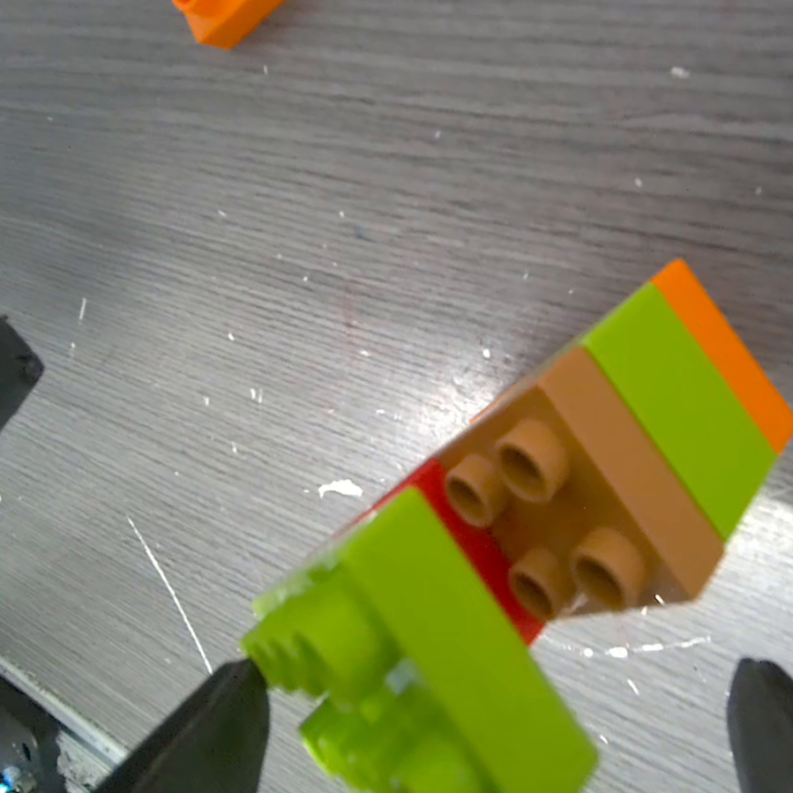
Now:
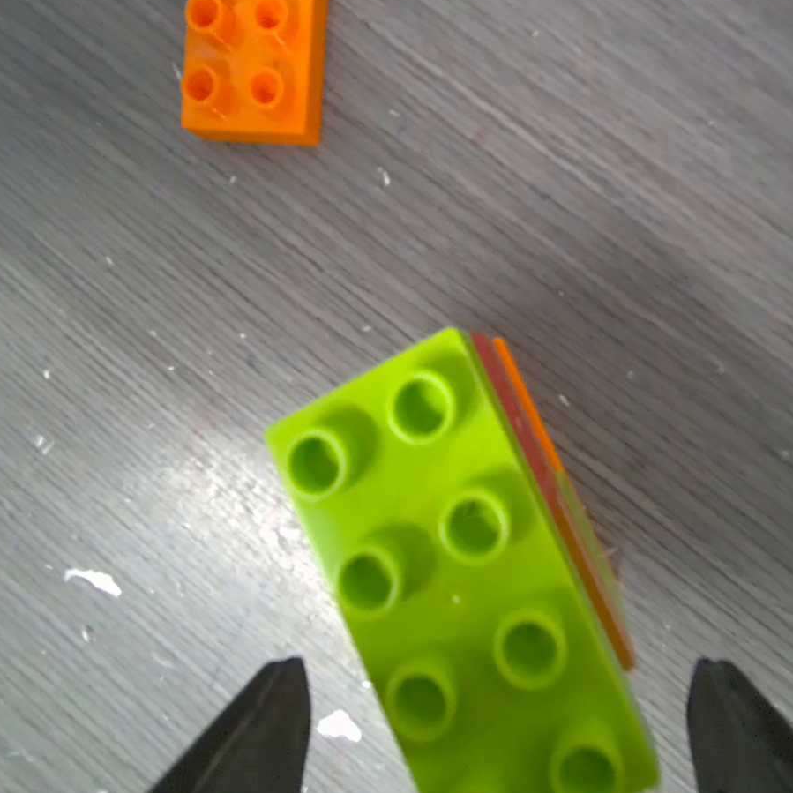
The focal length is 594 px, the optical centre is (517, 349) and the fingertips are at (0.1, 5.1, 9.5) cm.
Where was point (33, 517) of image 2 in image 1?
[278, 456]
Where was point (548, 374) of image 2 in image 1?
[647, 52]
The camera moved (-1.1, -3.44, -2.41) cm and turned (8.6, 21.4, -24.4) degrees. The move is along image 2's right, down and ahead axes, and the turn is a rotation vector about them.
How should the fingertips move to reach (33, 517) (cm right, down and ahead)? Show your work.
In image 1: (278, 456)
Lens distortion: small
Without the rotation = (278, 456) rotated by (-8.6, -21.4, 24.4) degrees = (-107, 392)
Parallax in x = -107 - 33 = -140 px
Pixels from centre = -107 - 517 = -624 px
Depth = (focal length × move right - pixels from centre × move ahead) / parallax = (594 × (-1.1) - (-624) × (-2.41)) / (-140) = (-653.4 - 1503.84) / (-140) = -2157.24 / (-140) = 15.4 cm
Right of the camera ≈ -12.6 cm
Down from the camera ≈ 4.1 cm
Offset = (right, down, depth) - fingertips = (-12.6, 4.1, 15.4) - (0.1, 5.1, 9.5) = (-12.7, -1.0, 5.9) cm
Between the fingers? no
